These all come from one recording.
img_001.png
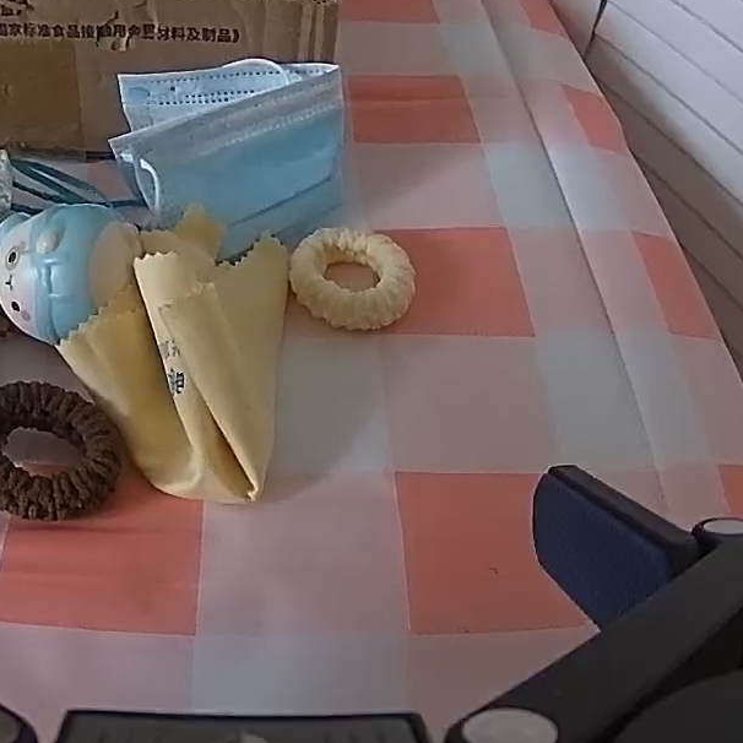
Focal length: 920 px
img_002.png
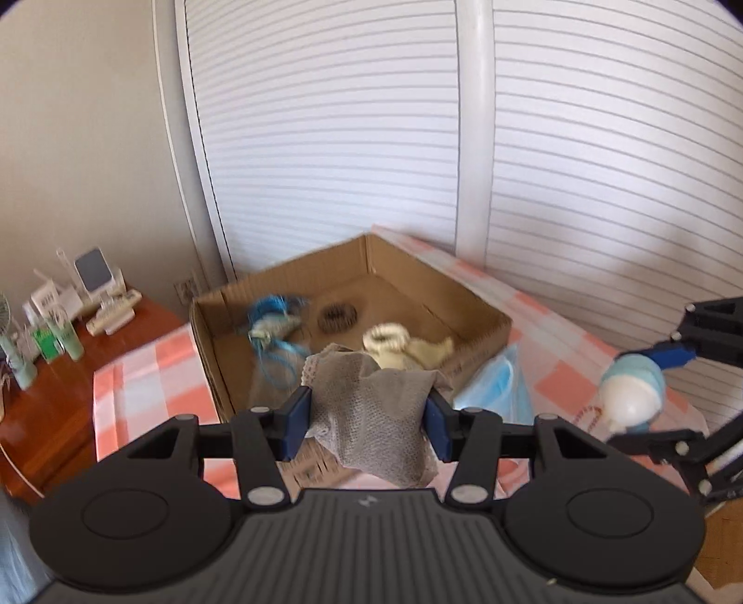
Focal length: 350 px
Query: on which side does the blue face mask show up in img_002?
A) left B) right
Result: B
